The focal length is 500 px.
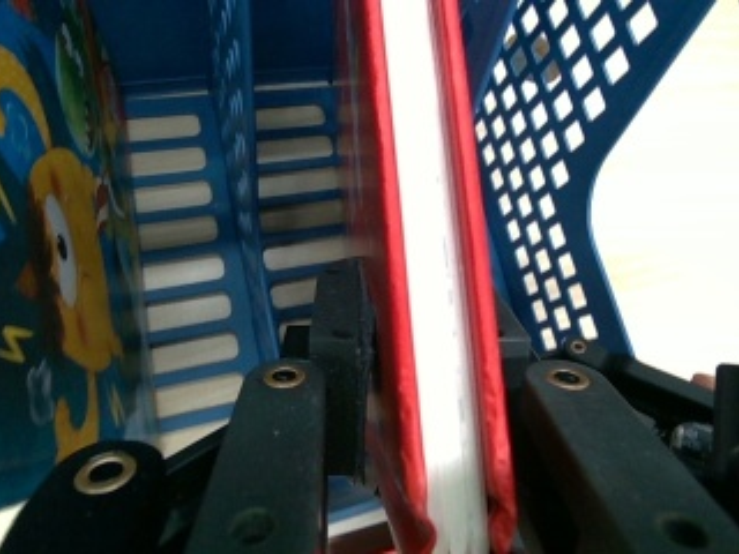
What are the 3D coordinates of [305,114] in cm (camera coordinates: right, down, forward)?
(-4.3, -11.0, 33.5)

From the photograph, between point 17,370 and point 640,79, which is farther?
point 640,79

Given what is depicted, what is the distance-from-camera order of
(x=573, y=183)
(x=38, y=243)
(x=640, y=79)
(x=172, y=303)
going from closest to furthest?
(x=38, y=243), (x=640, y=79), (x=573, y=183), (x=172, y=303)

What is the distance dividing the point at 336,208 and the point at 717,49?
0.39m

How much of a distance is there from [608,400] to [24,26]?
0.19 meters

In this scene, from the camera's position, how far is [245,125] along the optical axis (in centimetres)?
17.5

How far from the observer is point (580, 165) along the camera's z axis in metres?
0.25

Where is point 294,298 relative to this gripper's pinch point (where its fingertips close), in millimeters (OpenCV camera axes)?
(-52, 7, 185)

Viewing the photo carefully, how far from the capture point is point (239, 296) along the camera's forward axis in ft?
0.94

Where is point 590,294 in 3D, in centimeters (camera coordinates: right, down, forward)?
(11.2, 0.9, 25.9)

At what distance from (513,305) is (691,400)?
168 millimetres

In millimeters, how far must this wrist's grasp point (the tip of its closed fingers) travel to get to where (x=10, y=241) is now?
97

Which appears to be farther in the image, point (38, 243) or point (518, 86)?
point (518, 86)

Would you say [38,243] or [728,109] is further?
[728,109]

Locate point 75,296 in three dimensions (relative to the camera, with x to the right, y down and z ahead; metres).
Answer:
(-0.096, 0.006, 0.159)

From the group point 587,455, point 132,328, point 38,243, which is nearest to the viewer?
point 587,455

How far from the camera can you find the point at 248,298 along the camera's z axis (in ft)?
0.94

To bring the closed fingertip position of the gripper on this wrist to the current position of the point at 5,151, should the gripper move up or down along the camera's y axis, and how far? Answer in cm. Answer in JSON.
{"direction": "up", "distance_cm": 3.9}

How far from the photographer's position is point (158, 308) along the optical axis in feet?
0.91

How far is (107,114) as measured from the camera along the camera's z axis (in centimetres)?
24.8

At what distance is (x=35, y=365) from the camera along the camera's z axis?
124mm

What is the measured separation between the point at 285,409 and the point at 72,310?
12.1 centimetres

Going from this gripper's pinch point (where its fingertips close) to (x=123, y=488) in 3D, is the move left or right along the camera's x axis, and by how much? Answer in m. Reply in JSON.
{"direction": "left", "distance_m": 0.036}

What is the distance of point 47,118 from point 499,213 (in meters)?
0.25

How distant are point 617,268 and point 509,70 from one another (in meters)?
0.16

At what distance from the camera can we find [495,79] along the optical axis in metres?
0.31

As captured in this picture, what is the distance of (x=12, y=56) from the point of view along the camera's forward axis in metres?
0.14
